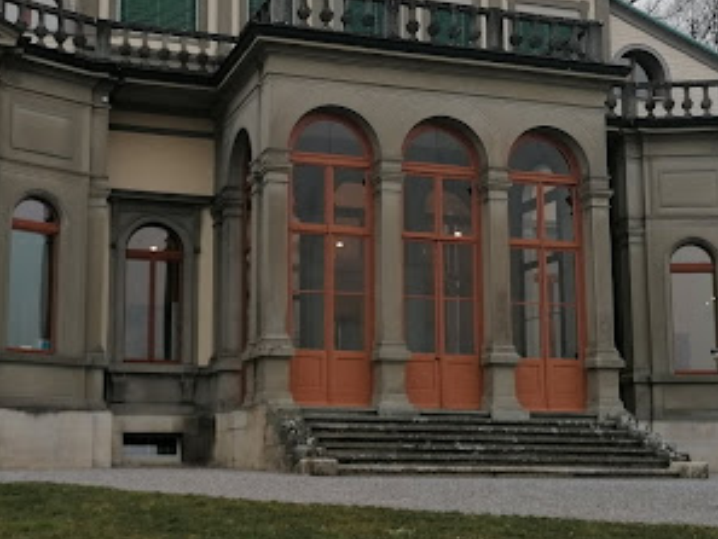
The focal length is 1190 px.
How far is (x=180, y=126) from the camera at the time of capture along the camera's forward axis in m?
21.2

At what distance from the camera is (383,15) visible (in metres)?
19.6

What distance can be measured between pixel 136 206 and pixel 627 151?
9213 millimetres

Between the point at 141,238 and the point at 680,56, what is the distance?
40.5 feet

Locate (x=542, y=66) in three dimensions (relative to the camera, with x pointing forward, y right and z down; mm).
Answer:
(19785, 3012, -3344)

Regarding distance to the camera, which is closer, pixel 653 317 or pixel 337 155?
pixel 337 155

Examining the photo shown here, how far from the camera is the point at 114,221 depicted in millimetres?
20627

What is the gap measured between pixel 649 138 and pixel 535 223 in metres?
4.05

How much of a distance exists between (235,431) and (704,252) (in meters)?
9.84

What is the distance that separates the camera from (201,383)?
20615 mm

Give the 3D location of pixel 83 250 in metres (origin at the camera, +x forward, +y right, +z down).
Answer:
(19.18, -4.51, -0.32)

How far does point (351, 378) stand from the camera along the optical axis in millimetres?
18260

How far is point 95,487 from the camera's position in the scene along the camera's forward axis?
12345 mm

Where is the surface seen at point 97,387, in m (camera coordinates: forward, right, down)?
(18.92, -4.22, 1.91)

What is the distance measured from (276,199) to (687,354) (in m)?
8.87

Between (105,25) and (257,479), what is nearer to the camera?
(257,479)

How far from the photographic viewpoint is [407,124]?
62.3 feet

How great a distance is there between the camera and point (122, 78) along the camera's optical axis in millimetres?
19886

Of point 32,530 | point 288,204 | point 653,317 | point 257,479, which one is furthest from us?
point 653,317

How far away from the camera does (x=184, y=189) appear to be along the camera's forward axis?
21170 millimetres

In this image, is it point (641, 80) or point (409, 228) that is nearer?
point (409, 228)

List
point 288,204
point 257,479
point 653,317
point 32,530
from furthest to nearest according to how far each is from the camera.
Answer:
point 653,317 > point 288,204 > point 257,479 > point 32,530

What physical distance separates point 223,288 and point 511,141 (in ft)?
18.1
